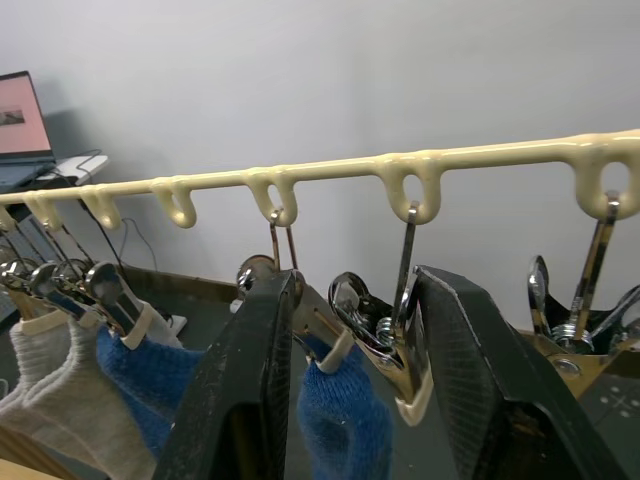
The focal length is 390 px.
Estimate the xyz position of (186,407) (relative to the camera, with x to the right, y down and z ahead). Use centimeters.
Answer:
(-2.1, 2.7, 6.1)

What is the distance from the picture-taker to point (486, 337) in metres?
0.068

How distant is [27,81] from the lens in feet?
2.976

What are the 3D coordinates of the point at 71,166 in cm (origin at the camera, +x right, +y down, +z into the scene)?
(-62.7, -18.2, 97.4)

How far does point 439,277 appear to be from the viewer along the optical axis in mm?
92

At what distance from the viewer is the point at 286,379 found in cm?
7.9

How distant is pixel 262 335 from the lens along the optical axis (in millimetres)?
71

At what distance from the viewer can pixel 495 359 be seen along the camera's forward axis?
64 millimetres

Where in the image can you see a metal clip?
(395,345)

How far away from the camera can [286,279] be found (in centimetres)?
9.4

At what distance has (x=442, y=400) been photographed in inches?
3.26
